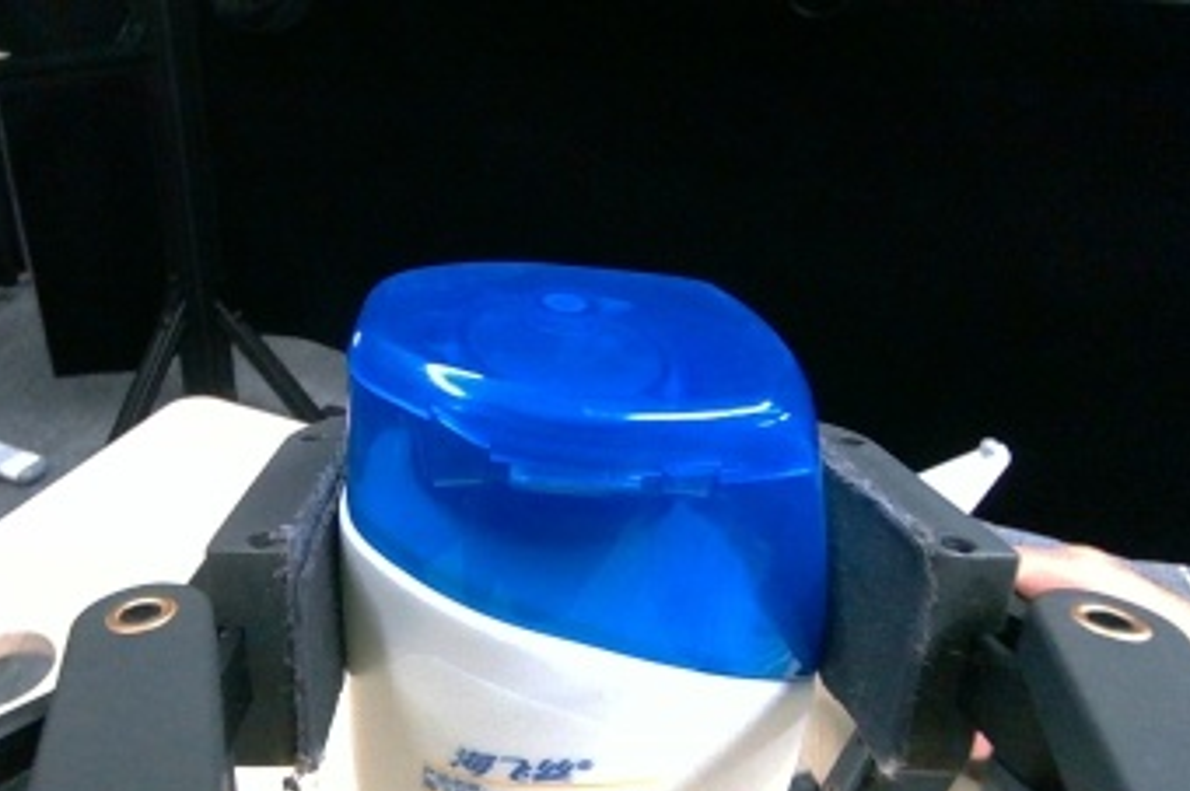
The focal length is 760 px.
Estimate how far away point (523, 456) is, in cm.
6.8
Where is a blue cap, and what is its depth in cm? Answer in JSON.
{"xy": [589, 481], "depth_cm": 6.8}
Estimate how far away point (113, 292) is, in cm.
143.8
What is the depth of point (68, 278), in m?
1.395
